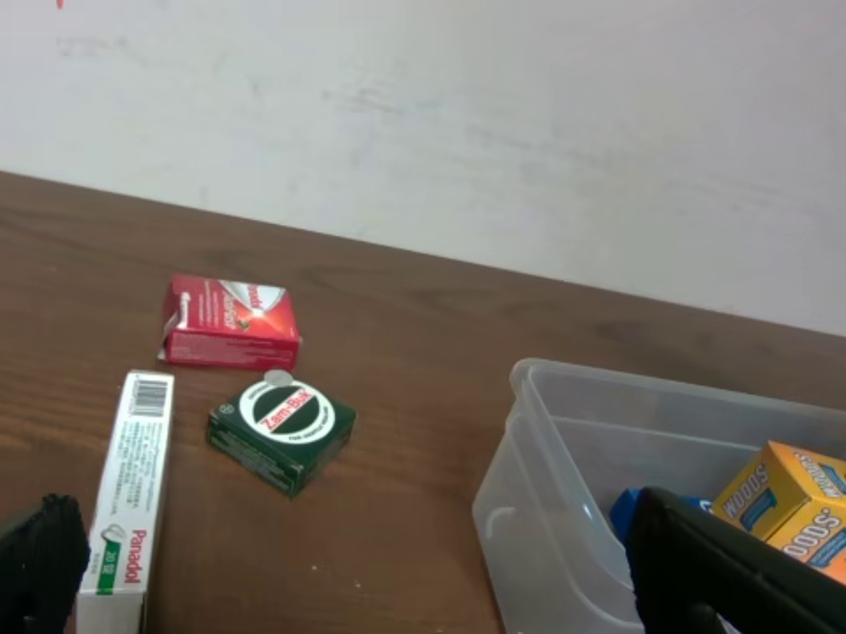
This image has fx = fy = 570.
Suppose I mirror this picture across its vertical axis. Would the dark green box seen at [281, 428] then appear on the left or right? right
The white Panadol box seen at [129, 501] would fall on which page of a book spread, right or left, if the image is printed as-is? left
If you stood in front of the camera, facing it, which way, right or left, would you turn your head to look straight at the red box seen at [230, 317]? right
